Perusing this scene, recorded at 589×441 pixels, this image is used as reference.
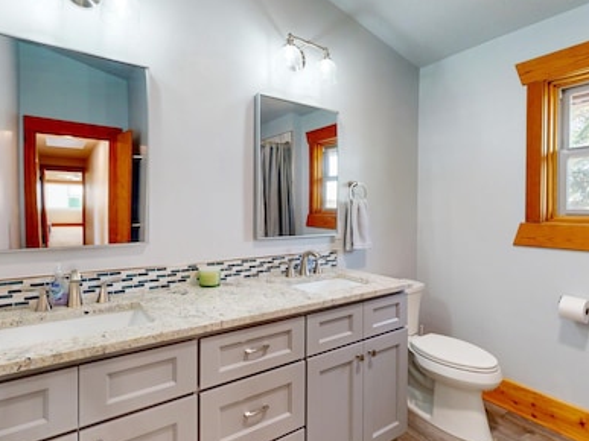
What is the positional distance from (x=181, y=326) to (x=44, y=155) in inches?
34.9

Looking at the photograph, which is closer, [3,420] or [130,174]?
[3,420]

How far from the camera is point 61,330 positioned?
1.21m

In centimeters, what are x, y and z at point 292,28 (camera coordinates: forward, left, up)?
(208, 2, 117)

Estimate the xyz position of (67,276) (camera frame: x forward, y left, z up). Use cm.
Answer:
(135, 92, -22)

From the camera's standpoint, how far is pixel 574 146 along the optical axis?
7.23ft

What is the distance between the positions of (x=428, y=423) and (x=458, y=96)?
85.9 inches

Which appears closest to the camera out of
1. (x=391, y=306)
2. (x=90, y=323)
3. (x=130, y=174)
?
(x=90, y=323)

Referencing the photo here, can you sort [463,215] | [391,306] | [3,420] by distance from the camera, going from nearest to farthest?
[3,420] → [391,306] → [463,215]

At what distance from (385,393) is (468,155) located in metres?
1.69

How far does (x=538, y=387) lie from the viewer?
2.26m

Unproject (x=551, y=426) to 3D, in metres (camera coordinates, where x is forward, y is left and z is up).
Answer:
(2.17, -1.49, -1.20)

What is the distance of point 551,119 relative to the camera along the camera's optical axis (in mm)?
2226

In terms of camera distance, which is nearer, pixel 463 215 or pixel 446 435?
pixel 446 435

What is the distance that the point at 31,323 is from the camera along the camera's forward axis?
116 centimetres

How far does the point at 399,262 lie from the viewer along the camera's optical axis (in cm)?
275

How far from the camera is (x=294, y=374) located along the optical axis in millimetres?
1422

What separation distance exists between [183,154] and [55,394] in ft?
3.60

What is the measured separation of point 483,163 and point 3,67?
2676 millimetres

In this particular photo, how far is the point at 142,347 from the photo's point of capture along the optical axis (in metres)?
1.05

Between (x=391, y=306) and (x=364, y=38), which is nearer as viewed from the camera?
(x=391, y=306)

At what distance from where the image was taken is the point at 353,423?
1649 mm

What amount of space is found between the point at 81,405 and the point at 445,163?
8.53ft
